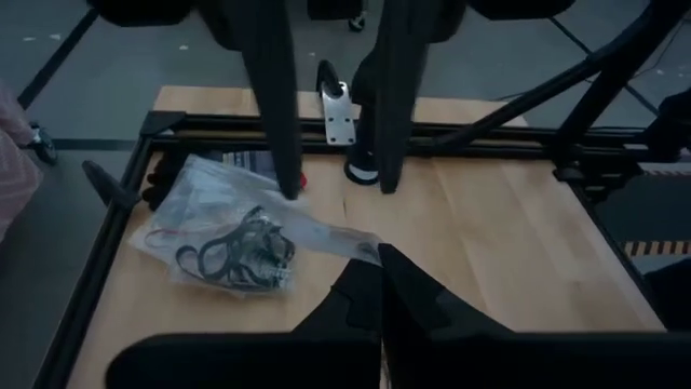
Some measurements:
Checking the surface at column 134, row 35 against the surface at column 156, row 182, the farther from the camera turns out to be the surface at column 134, row 35.
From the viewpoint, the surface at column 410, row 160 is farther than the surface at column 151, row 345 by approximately 58.5cm.
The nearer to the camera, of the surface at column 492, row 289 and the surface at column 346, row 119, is the surface at column 492, row 289.
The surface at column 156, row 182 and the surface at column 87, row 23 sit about 248.3cm from each other.
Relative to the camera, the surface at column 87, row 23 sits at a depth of 222.8cm.
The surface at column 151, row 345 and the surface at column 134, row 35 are 274.6cm apart.
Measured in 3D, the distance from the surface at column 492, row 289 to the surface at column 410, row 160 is 25.6cm.
